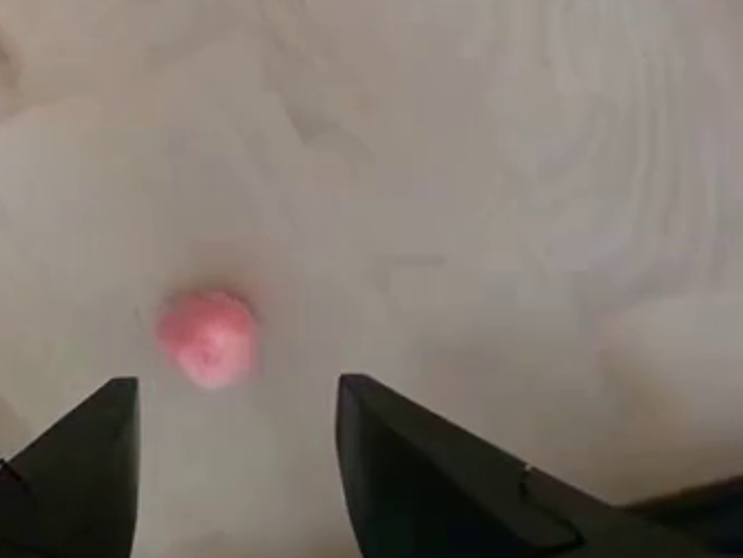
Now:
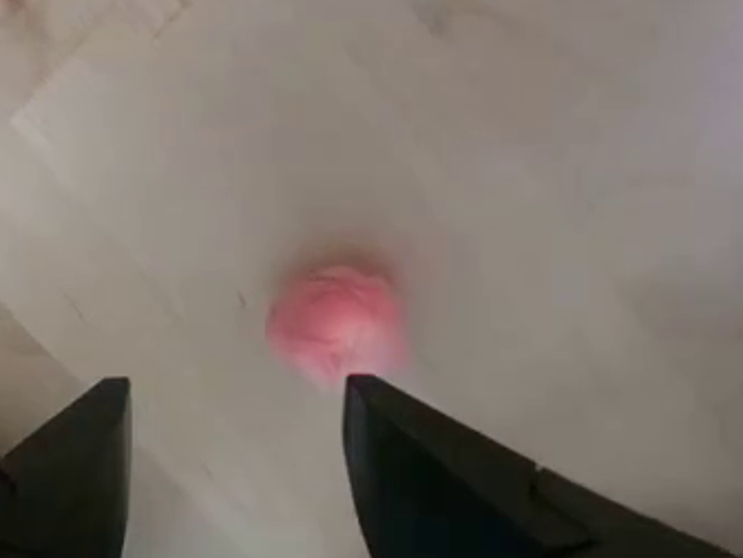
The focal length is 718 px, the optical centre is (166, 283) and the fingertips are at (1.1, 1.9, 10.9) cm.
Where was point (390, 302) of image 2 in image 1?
[251, 322]
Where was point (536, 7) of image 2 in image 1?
[368, 133]
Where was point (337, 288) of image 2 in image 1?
[214, 308]
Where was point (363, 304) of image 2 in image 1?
[232, 321]
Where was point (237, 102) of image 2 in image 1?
[156, 161]
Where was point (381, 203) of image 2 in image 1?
[251, 249]
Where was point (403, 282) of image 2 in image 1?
[261, 308]
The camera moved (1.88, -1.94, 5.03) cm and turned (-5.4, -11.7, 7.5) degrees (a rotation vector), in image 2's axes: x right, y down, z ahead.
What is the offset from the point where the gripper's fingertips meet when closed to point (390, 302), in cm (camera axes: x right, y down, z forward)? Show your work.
Match in image 1: (251, 322)
Lens distortion: small
Corrected for the turn = (251, 322) rotated by (5.4, 11.7, -7.5) degrees = (405, 233)
Shift in y = 233 - 302 = -69 px
Pixels from centre = 233 - 283 = -50 px
Depth = (focal length * move down - pixels from centre * move ahead) / shift = (718 * (-1.94) - (-50) * 5.03) / (-69) = (-1392.92 - (-251.5)) / (-69) = -1141.42 / (-69) = 16.5 cm
Right of the camera = (x - centre x) * depth / focal length = (390 - 166) * 16.5 / 718 = 5.1 cm
Down from the camera = (y - centre y) * depth / focal length = (302 - 283) * 16.5 / 718 = 0.4 cm
From the fingertips = (right, down, depth) - fingertips = (5.1, 0.4, 16.5) - (1.1, 1.9, 10.9) = (4.0, -1.5, 5.6) cm
Is that point where the fingertips would close? no
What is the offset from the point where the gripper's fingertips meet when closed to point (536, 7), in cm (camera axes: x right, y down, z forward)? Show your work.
Match in image 1: (368, 133)
Lens distortion: small, but the point shifts too little to triangulate reliably
Depth by eye ~ 13.3 cm
Right of the camera = (x - centre x) * depth / focal length = (536 - 166) * 13.3 / 718 = 6.9 cm
Down from the camera = (y - centre y) * depth / focal length = (7 - 283) * 13.3 / 718 = -5.1 cm
From the fingertips = (right, down, depth) - fingertips = (6.9, -5.1, 13.3) - (1.1, 1.9, 10.9) = (5.8, -7.0, 2.4) cm
Is that point where the fingertips would close? no
